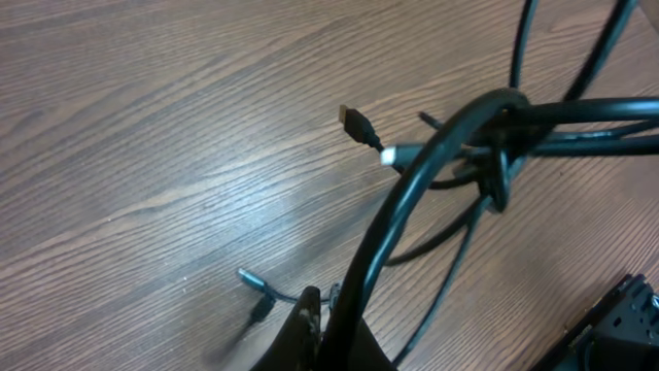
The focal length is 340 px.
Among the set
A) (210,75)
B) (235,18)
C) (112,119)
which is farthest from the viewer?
(235,18)

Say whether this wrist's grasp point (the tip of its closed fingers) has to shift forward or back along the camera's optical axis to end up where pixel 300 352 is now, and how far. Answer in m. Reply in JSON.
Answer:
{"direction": "back", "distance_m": 0.035}

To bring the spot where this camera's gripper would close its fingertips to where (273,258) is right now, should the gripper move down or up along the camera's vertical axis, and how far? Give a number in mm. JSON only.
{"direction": "down", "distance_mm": 40}

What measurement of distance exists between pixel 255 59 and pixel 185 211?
0.626 ft

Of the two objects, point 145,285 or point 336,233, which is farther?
point 336,233

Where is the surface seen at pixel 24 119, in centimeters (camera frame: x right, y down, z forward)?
(-28.6, -6.2, 30.9)

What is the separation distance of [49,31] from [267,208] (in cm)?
28.1

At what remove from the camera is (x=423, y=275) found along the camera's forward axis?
38.1 cm

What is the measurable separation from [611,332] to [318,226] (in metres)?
0.380

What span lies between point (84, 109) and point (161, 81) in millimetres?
76

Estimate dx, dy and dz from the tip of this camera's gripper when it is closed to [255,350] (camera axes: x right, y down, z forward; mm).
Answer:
(-70, 123, 221)

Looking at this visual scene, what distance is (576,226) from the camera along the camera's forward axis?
0.461 meters

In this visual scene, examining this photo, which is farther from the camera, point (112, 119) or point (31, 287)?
point (112, 119)

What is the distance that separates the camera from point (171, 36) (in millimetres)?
367

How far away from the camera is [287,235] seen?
0.350 meters

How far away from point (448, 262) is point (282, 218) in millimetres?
201

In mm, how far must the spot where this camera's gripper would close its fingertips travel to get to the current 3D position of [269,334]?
259

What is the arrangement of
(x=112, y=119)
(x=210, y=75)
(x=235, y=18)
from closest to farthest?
(x=112, y=119) → (x=210, y=75) → (x=235, y=18)

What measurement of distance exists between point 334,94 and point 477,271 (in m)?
0.275

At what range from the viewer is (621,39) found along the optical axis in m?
0.593

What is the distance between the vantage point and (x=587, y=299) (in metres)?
0.437

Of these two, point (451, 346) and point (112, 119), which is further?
point (451, 346)

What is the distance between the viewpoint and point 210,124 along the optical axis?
355 millimetres

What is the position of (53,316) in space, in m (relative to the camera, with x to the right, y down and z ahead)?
(-0.234, 0.110, 0.280)

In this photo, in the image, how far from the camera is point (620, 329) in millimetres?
408

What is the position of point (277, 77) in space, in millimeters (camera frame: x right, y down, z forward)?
(-62, -126, 390)

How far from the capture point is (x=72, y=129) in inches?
12.51
